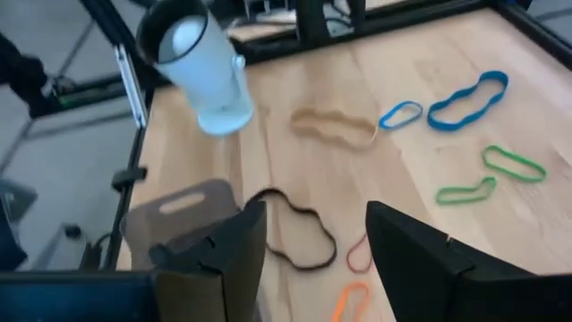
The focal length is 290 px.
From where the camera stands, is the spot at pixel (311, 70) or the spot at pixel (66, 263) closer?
the spot at pixel (311, 70)
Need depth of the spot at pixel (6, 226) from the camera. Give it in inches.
34.0 inches
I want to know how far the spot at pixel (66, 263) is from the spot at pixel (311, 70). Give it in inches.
57.4 inches
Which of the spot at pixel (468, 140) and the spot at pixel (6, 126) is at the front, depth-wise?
the spot at pixel (468, 140)
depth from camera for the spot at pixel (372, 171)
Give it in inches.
16.0 inches
